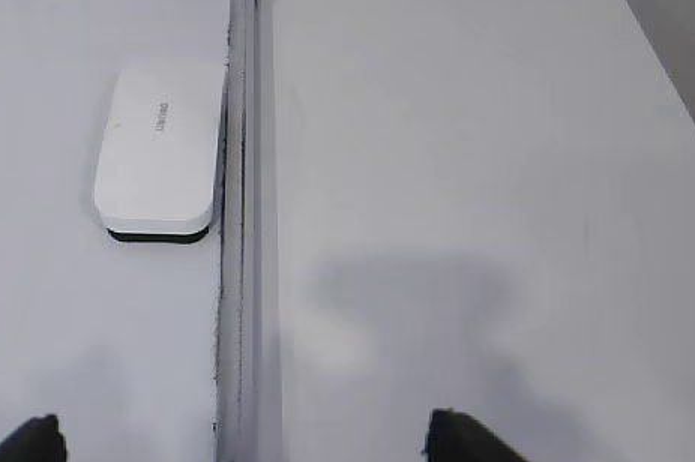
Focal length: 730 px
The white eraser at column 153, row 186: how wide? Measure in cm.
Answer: 6.1 centimeters.
